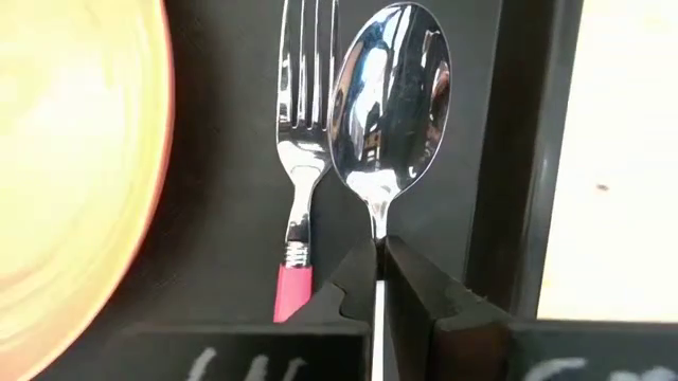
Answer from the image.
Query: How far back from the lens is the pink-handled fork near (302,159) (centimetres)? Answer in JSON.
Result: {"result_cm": 13.9}
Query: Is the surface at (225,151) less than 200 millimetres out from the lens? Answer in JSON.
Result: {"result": true}
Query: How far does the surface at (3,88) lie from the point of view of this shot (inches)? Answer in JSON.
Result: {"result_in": 5.4}
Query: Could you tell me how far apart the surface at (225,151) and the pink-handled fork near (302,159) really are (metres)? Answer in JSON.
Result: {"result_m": 0.034}
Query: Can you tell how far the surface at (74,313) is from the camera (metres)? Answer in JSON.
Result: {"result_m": 0.123}
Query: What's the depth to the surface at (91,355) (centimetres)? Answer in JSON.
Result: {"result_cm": 15.3}
